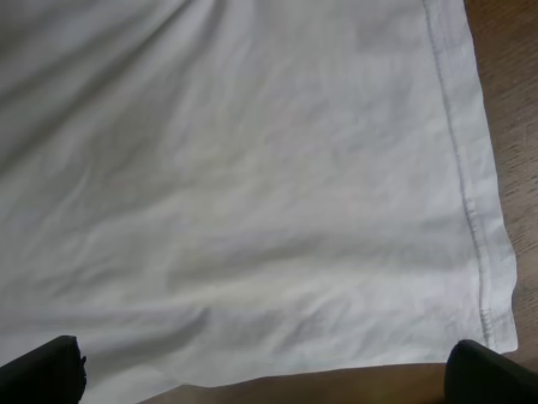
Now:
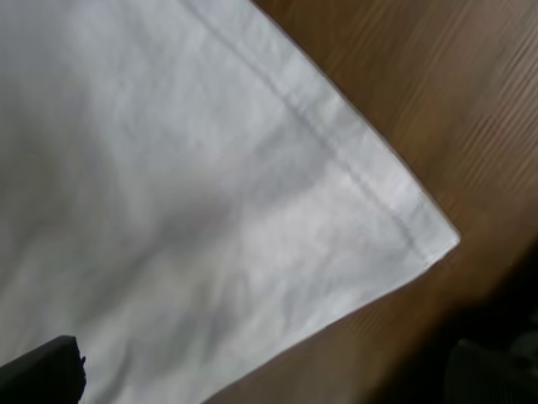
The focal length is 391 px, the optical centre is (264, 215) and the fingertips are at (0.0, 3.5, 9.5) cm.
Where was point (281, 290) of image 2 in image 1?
[370, 324]
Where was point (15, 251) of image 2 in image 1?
[160, 190]
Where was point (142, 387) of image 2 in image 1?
[205, 349]
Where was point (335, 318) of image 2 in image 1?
[398, 362]
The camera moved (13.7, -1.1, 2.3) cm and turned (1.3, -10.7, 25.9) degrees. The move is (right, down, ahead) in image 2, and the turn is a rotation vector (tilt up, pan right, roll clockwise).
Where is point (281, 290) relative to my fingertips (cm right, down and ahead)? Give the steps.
In image 1: (370, 324)
Lens distortion: small
Without the rotation = (370, 324) rotated by (-1.3, 10.7, -25.9) degrees = (496, 263)
Shift in x = 496 − 281 = 215 px
Pixels from centre = 496 − 264 = 232 px
Depth = (focal length × move right − pixels from centre × move ahead) / shift = (391 × 13.7 − 232 × 2.3) / 215 = (5356.7 − 533.6) / 215 = 4823.1 / 215 = 22.4 cm
Right of the camera = (x − centre x) × depth / focal length = (281 − 264) × 22.4 / 391 = 1.0 cm
Down from the camera = (y − centre y) × depth / focal length = (290 − 215) × 22.4 / 391 = 4.3 cm
From the fingertips = (right, down, depth) − fingertips = (1.0, 4.3, 22.4) − (0.0, 3.5, 9.5) = (1.0, 0.8, 12.9) cm
Between the fingers? no
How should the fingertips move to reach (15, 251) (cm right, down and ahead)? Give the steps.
In image 1: (160, 190)
Lens distortion: small
Without the rotation = (160, 190) rotated by (-1.3, 10.7, -25.9) degrees = (234, 230)
Shift in x = 234 − 15 = 219 px
Pixels from centre = 234 − 264 = -30 px
Depth = (focal length × move right − pixels from centre × move ahead) / shift = (391 × 13.7 − (-30) × 2.3) / 219 = (5356.7 − (-69)) / 219 = 5425.7 / 219 = 24.8 cm
Right of the camera ≈ -16.0 cm
Down from the camera ≈ 2.4 cm
From the fingertips = (right, down, depth) − fingertips = (-16.0, 2.4, 24.8) − (0.0, 3.5, 9.5) = (-16.0, -1.1, 15.3) cm
Between the fingers? no
